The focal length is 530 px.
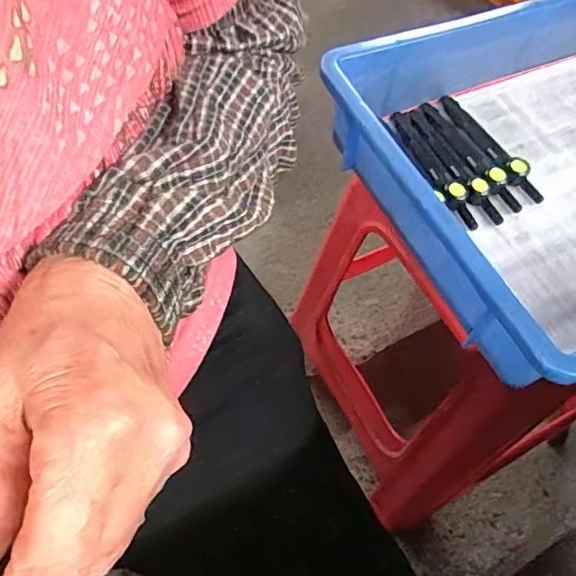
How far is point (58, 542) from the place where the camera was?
137 mm

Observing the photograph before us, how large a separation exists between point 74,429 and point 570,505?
853mm

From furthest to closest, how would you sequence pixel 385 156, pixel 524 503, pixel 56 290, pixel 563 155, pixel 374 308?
pixel 374 308 → pixel 524 503 → pixel 563 155 → pixel 385 156 → pixel 56 290

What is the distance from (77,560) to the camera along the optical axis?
14.0cm

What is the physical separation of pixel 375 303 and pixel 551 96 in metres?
0.476

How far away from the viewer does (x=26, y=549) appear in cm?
13.7

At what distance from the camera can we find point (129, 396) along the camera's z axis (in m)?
0.152

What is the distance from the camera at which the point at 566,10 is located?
0.542m

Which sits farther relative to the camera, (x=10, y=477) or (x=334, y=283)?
(x=334, y=283)

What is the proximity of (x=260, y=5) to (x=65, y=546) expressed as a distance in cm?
27.9

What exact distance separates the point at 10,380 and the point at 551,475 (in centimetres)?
85.4

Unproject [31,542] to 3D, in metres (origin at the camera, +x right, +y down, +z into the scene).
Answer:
(-0.066, 0.066, 0.137)

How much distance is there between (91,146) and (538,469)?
2.751 ft

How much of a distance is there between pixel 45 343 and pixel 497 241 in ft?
1.167

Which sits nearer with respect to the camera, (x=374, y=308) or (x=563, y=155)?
(x=563, y=155)

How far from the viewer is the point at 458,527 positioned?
0.742 metres

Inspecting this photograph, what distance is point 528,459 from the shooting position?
81.6 centimetres

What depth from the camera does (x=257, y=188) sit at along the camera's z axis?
276 millimetres

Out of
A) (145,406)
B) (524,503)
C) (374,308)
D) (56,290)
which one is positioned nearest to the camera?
(145,406)

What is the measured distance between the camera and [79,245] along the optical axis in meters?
0.190

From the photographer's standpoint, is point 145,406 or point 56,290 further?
point 56,290

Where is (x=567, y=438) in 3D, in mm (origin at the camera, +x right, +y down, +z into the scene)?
(448, 241, 822)

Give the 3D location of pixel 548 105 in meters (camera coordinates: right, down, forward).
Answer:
(0.254, -0.177, 0.512)
